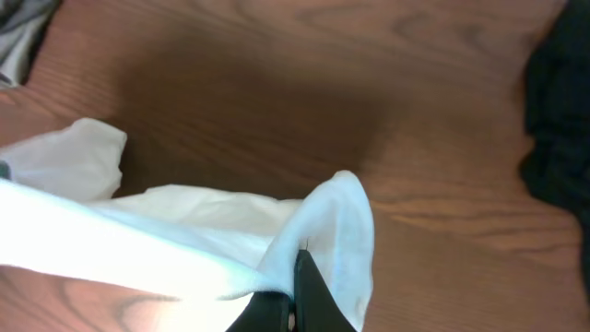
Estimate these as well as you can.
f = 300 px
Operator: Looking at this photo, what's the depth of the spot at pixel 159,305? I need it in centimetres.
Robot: The camera is 38.9 cm from the spot at pixel 159,305.
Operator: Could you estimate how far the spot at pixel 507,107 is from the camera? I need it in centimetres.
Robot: 38.5 cm.
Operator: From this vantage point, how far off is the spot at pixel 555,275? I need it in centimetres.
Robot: The depth is 34.6 cm.
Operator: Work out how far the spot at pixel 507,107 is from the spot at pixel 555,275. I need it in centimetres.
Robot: The distance is about 20.9 cm.
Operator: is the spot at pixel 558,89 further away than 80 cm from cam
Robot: No.
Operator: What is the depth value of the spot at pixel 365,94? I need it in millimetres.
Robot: The depth is 409 mm.
